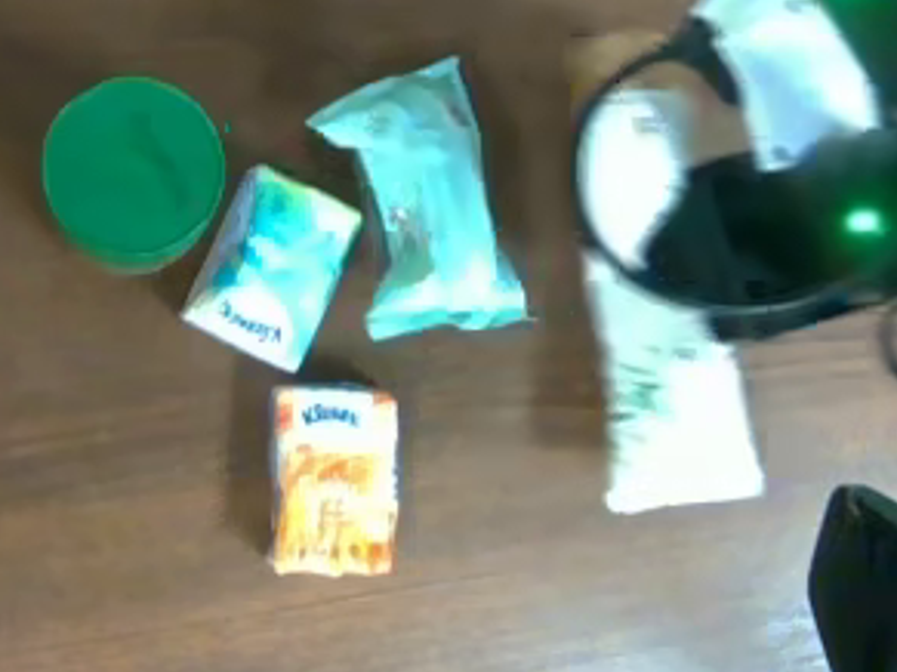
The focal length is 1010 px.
With the gripper opened to 3 centimeters, will the green screw lid @ column 134, row 161 fit between the fingers?
Answer:
no
Nearer to camera: the teal packet @ column 402, row 121, or the green screw lid @ column 134, row 161? Answer in a sentence.
Answer:
That would be the green screw lid.
How much is the distance from the green screw lid @ column 134, row 161 to the teal packet @ column 402, row 121? Tell me briefly.
Answer:
Estimated: 12.1 centimeters.
